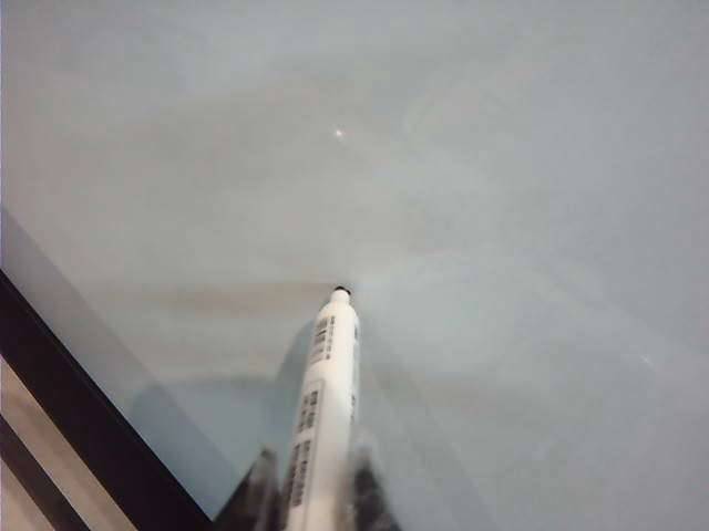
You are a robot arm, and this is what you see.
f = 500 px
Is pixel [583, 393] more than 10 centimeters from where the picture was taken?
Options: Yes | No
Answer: Yes
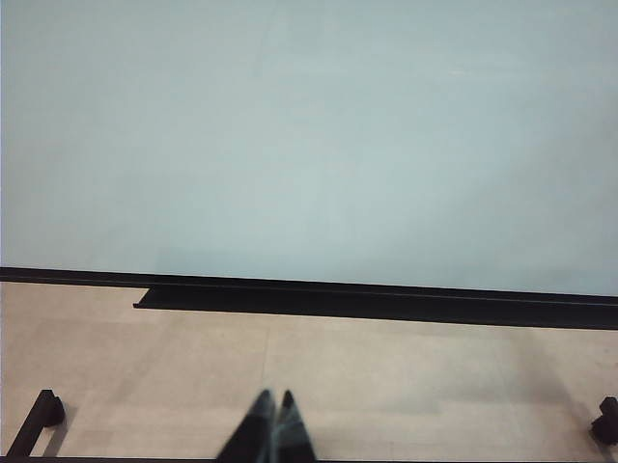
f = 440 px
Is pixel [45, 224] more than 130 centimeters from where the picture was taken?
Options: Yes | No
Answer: No
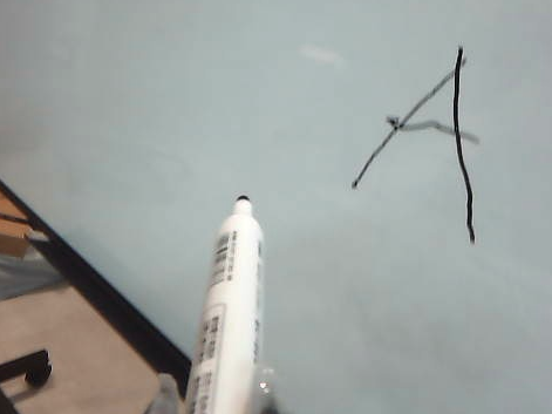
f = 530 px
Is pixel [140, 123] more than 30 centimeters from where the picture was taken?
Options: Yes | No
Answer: Yes
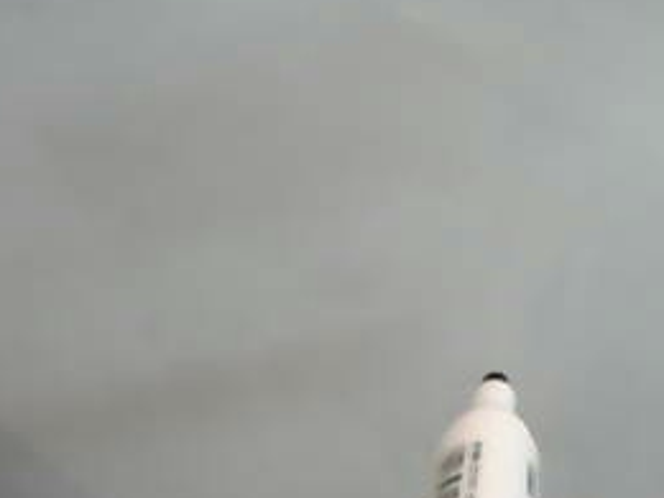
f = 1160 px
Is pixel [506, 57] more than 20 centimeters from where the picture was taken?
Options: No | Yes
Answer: Yes
